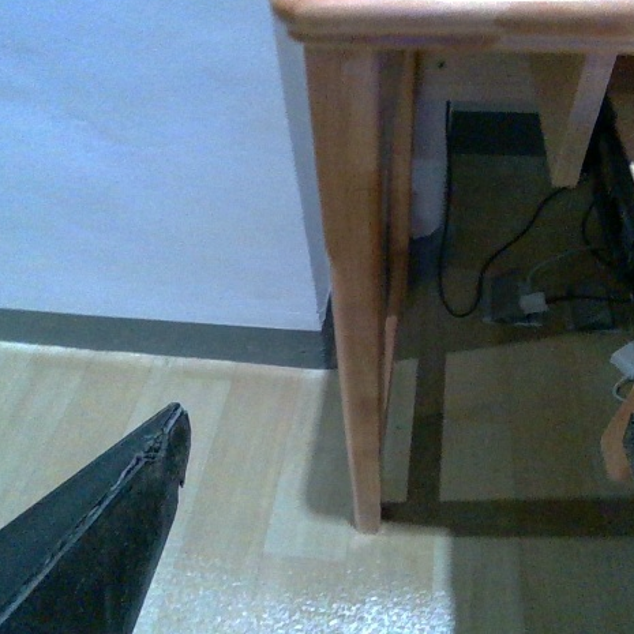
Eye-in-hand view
Operator: In order to align with the desk leg at (342, 75), should the arm translate left or right?
Robot: left
Operator: What up/down adjustment of the end effector, in its own frame, centers it on the desk leg at (342, 75), in meters? Round it. Just the number. Use signs: + is up.
Robot: 0.04
Operator: Distance from the jaw tips to the desk leg at (342, 75) along the approach axis, in meters? Round it. Just the number.
Robot: 0.22
